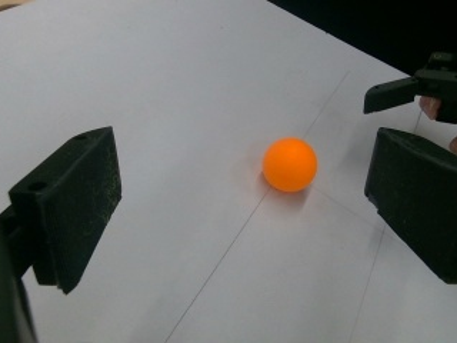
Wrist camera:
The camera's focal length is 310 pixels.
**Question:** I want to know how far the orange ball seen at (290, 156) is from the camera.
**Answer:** ~21.5 cm

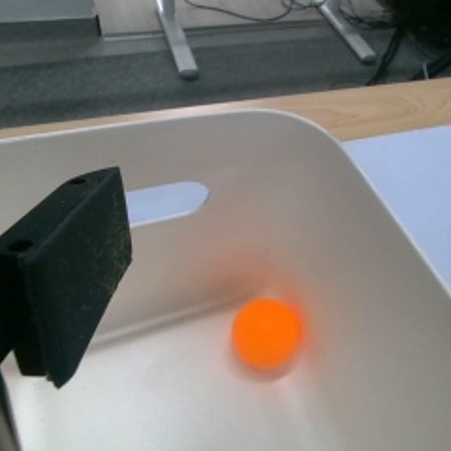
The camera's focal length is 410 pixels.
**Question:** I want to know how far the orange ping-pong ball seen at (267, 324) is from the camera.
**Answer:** ~24.1 cm

